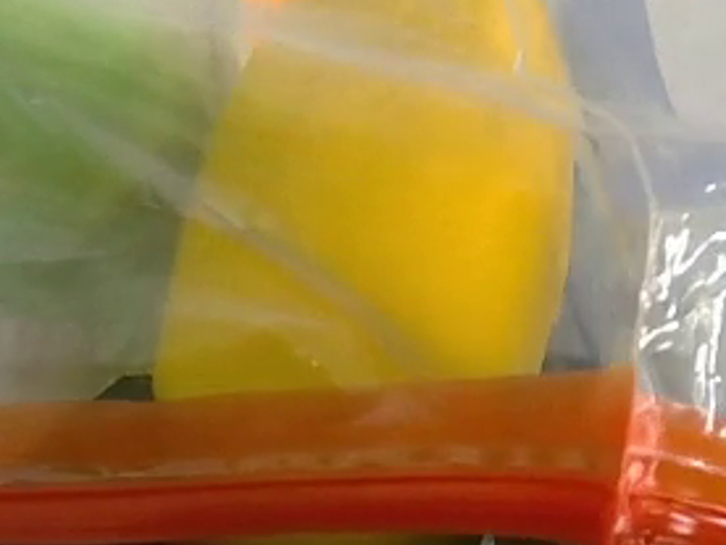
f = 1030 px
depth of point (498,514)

0.095 metres or so.

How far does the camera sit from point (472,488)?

Approximately 0.095 metres.

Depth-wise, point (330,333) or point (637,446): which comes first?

Point (637,446) is the nearer one.

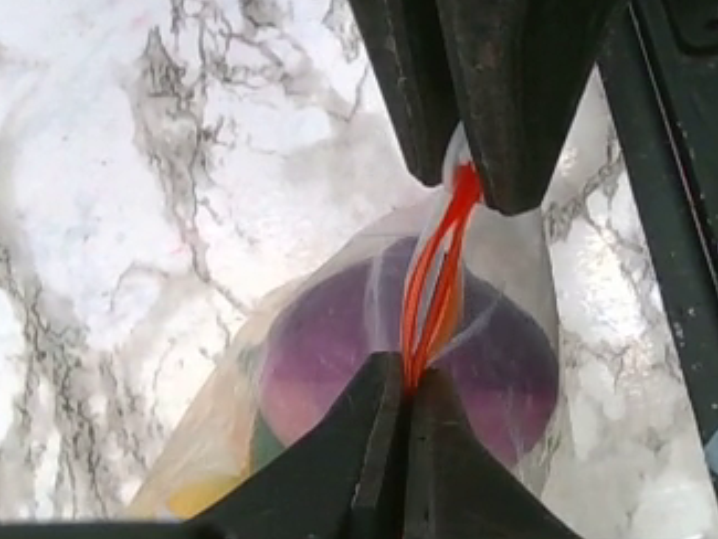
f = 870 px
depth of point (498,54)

0.103 metres or so.

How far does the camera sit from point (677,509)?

Approximately 0.336 metres.

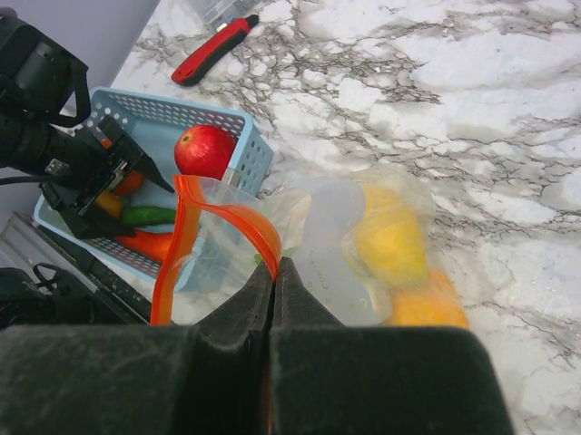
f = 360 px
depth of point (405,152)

0.395 metres or so.

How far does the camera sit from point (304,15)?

Approximately 0.504 metres.

